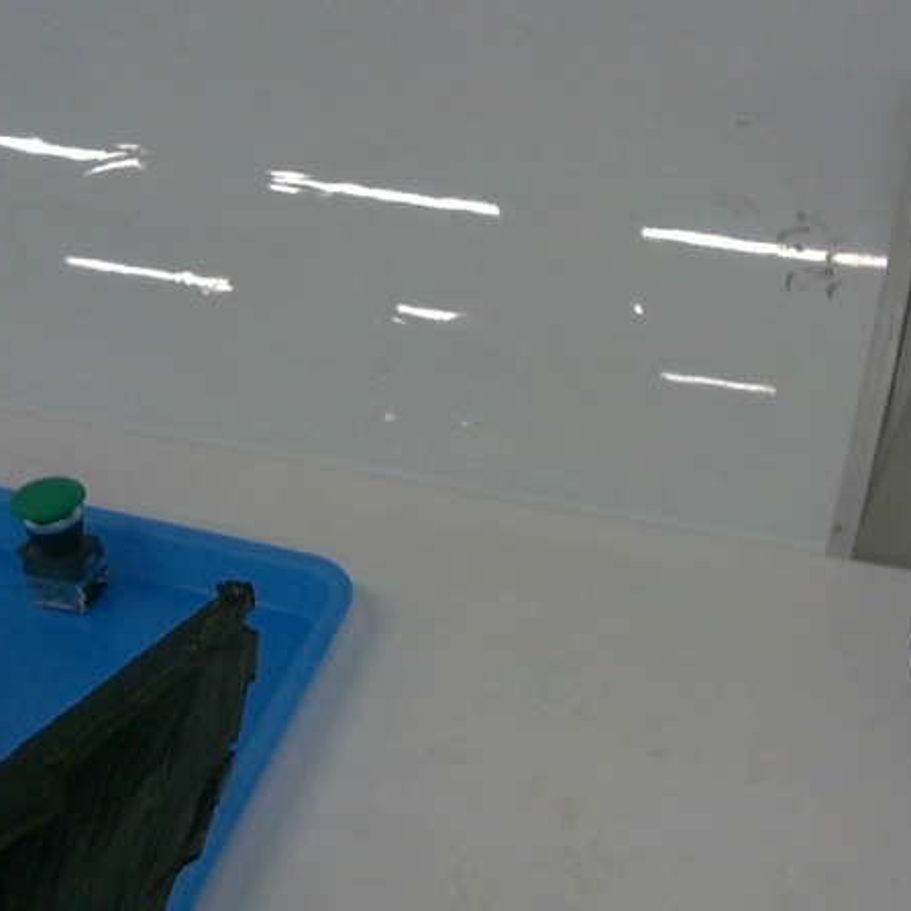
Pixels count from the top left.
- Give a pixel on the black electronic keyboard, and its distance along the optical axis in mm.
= Not in the image
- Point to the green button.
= (45, 502)
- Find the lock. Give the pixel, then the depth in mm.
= No lock in this image
